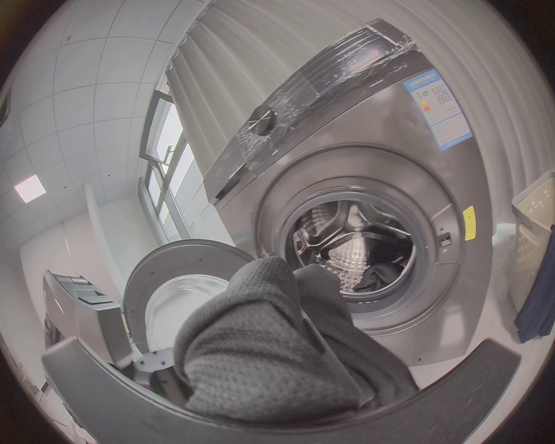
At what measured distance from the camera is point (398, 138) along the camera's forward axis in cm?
15.8

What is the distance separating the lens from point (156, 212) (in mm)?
2930

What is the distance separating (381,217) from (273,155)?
41.6 cm

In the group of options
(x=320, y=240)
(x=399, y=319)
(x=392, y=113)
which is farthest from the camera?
(x=320, y=240)

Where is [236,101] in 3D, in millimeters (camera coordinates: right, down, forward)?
(-275, -803, 813)

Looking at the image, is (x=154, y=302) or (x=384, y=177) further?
(x=154, y=302)

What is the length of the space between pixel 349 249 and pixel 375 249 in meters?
0.102

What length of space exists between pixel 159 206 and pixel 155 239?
866 mm

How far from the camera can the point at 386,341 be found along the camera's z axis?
26.8cm

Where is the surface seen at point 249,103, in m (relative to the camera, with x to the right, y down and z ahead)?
(-0.181, -0.738, 0.783)

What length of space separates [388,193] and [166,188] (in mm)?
3122

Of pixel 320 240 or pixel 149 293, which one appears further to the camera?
pixel 320 240

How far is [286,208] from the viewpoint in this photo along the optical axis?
315 mm

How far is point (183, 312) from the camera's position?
0.907ft

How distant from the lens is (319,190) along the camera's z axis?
263mm

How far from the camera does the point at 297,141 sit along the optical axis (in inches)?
9.35

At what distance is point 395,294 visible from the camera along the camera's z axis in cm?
26.1

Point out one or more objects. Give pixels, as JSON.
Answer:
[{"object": "garment", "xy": [270, 352]}]
